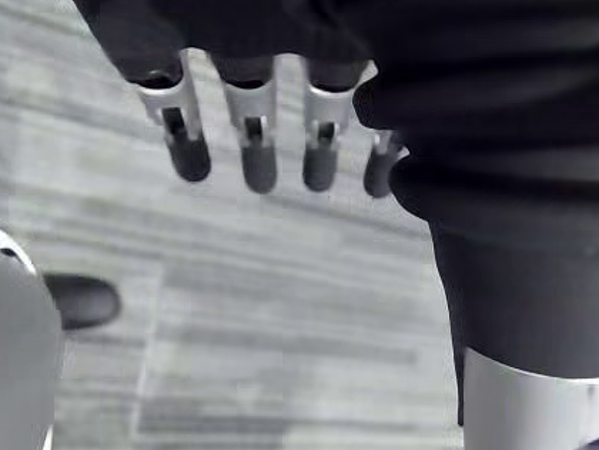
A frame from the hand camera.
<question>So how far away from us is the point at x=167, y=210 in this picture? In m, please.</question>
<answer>0.63 metres.</answer>
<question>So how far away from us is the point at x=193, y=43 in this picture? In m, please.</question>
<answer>0.09 metres.</answer>
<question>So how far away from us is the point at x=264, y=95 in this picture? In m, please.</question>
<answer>0.14 metres.</answer>
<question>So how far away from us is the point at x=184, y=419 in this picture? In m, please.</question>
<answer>0.61 metres.</answer>
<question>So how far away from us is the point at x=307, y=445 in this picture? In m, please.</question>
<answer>0.68 metres.</answer>
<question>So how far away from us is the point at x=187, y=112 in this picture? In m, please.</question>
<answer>0.13 metres.</answer>
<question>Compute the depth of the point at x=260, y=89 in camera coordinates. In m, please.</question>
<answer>0.14 metres.</answer>
